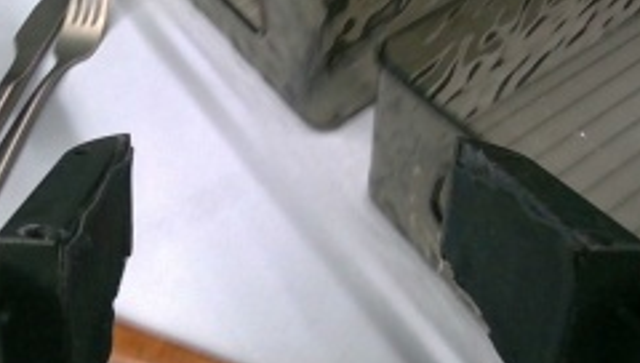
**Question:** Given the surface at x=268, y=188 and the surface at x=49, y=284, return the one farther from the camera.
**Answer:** The surface at x=268, y=188

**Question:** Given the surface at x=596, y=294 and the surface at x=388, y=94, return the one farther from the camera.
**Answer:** The surface at x=388, y=94

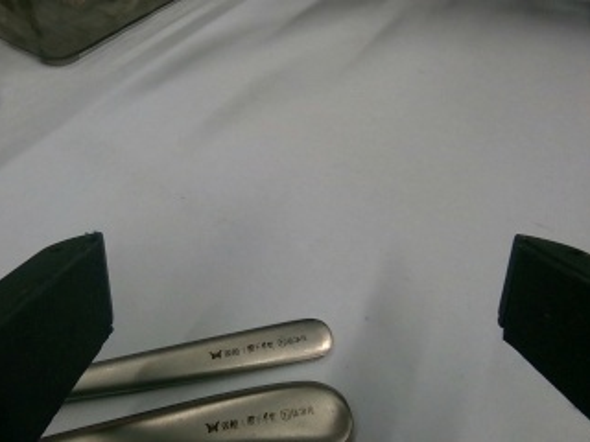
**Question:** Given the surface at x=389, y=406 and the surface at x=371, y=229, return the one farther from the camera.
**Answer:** The surface at x=371, y=229

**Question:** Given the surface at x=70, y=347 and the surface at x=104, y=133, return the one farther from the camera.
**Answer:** The surface at x=104, y=133

